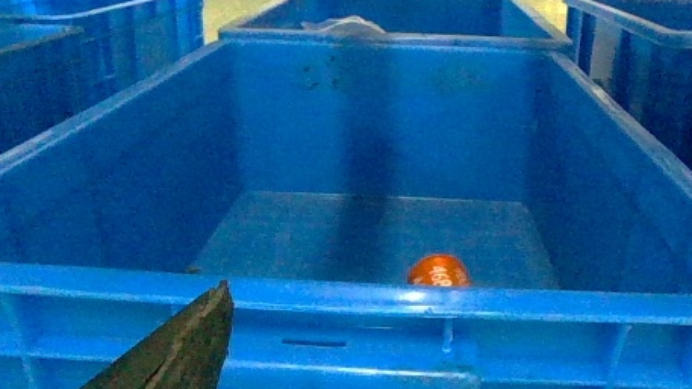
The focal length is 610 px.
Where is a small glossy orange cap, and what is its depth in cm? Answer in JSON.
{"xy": [436, 271], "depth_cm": 41.9}
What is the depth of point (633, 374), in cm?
18.9
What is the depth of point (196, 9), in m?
0.971
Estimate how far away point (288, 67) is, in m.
0.574
